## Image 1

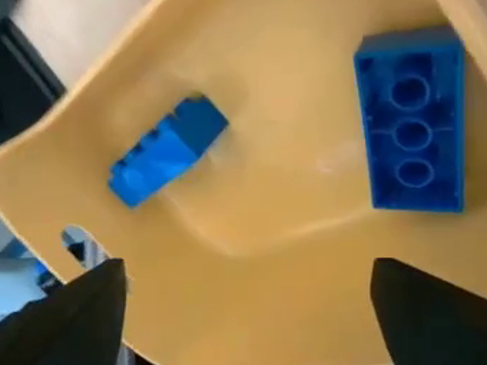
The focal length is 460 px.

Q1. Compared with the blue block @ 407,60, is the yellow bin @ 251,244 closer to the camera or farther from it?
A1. farther

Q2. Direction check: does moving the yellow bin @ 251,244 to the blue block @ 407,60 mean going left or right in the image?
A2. right

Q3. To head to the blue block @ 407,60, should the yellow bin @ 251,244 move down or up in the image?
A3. up

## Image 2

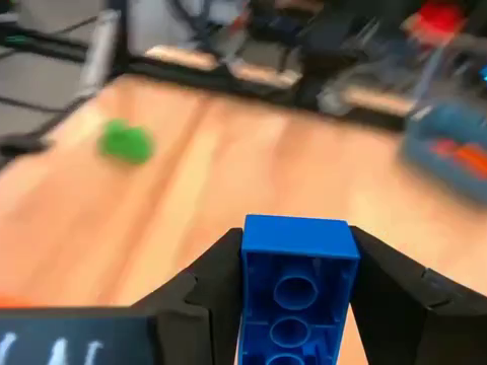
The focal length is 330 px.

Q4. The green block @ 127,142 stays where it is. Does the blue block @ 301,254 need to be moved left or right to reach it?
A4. left

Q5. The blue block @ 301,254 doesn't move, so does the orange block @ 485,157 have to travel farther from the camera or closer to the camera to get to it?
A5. closer

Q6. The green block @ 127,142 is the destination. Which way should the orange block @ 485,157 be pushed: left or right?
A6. left

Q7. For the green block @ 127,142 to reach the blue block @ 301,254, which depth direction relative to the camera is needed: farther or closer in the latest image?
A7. closer

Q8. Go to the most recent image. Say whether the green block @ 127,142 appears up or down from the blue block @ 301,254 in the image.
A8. up

